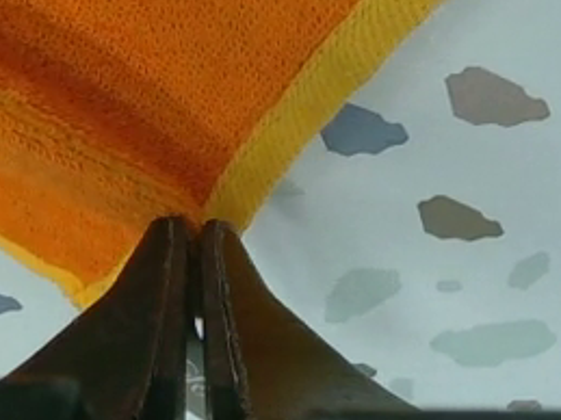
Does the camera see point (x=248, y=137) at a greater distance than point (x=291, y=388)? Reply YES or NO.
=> YES
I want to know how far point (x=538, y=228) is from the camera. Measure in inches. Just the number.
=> 7.3
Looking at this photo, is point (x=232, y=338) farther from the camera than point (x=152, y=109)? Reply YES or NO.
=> NO
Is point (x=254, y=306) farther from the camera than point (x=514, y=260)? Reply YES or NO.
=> NO
